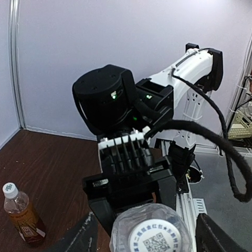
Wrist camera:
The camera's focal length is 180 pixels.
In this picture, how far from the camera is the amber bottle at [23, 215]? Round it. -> Its depth is about 30cm.
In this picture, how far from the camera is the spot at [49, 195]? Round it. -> Its depth is about 49cm.
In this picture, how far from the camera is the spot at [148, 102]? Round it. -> Its depth is about 26cm.
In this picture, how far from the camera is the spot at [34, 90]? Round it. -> Its depth is about 75cm.
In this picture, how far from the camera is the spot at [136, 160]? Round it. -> Its depth is about 11cm.
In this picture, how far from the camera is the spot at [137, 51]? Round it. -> Its depth is about 63cm.
